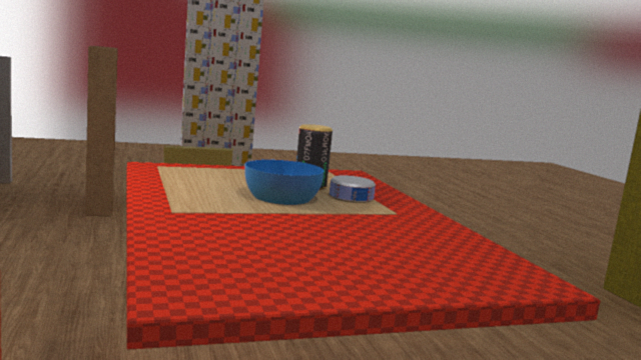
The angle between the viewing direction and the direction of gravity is 79°.
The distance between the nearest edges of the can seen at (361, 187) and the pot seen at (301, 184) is 28mm.
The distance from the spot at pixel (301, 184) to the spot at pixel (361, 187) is 129mm.
